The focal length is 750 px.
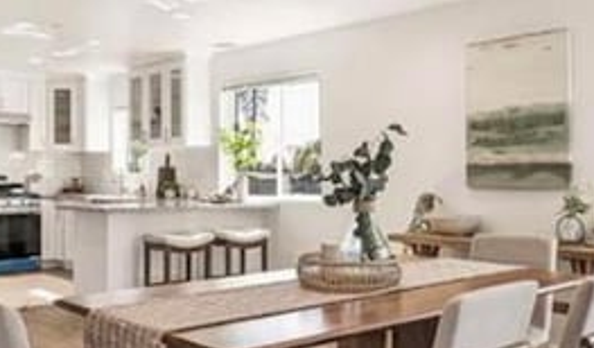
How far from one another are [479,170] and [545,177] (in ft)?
1.66

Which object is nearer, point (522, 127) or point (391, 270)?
point (391, 270)

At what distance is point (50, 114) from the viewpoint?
365 inches

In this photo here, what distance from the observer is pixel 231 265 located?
22.3ft

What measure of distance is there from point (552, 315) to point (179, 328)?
2260 millimetres

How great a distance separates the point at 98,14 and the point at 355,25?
6.72 feet

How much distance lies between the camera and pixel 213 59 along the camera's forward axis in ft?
25.1

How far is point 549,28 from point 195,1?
2.41m

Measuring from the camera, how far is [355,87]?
20.2 ft

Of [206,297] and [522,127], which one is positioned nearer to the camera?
[206,297]

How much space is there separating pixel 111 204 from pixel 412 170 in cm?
247

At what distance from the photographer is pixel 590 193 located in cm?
451

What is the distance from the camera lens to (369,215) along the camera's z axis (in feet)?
9.44

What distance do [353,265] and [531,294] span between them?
73 centimetres

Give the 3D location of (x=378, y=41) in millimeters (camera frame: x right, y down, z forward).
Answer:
(649, -1059, 5956)

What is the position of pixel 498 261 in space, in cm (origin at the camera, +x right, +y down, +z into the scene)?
(101, 43, 381)

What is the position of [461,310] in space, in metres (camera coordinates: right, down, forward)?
(0.42, 0.34, 1.93)

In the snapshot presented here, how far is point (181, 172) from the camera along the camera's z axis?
817cm

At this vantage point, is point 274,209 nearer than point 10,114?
Yes

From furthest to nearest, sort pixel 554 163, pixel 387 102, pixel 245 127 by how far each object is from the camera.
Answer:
1. pixel 245 127
2. pixel 387 102
3. pixel 554 163

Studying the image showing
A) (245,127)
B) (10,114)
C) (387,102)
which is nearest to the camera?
(387,102)

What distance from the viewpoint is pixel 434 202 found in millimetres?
5432

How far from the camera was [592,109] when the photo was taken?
15.2 feet
